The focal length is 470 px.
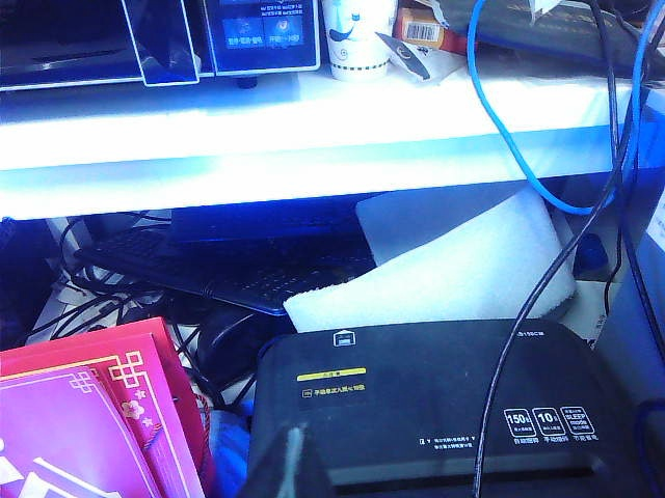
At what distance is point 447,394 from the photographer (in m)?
0.422

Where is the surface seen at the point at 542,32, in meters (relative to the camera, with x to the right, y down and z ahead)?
(0.165, -0.174, 0.385)

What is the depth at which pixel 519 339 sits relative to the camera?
0.469 m

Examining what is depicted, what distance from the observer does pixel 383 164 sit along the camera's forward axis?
1.357 ft

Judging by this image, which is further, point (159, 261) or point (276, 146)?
point (159, 261)

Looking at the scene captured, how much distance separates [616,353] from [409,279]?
7.73 inches

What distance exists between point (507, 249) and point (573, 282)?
0.086 metres

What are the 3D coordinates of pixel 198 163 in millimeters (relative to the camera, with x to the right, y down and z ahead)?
(-118, -71, 400)

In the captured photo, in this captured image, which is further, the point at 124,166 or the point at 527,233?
the point at 527,233

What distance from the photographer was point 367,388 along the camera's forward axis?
0.432 m

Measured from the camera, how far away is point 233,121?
1.197ft

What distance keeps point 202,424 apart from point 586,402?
0.370m

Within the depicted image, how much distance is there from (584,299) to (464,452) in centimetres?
22.6

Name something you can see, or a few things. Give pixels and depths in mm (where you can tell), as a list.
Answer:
- microwave [156,36]: 306 mm
- black shredder [436,405]: 415 mm
- blue cable [496,117]

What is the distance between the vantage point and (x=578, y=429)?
389mm

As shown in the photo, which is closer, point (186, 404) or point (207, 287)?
point (186, 404)

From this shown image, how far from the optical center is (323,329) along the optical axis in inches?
20.46

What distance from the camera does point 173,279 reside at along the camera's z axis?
683 millimetres
